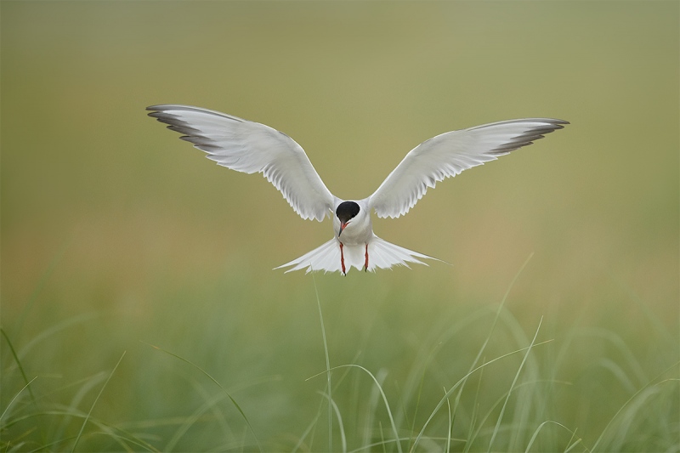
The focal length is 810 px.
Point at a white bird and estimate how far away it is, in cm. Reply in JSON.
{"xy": [323, 203], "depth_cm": 139.8}
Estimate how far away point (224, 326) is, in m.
1.779
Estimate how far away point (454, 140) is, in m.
1.343
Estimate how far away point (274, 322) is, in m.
1.807
